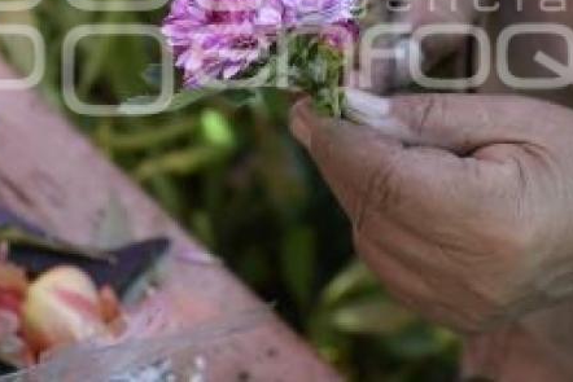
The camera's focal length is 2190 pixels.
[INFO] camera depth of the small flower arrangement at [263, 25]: 74 cm.
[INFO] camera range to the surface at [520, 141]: 81 cm.
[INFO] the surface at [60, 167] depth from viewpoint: 98 cm.
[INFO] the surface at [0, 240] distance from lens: 90 cm.
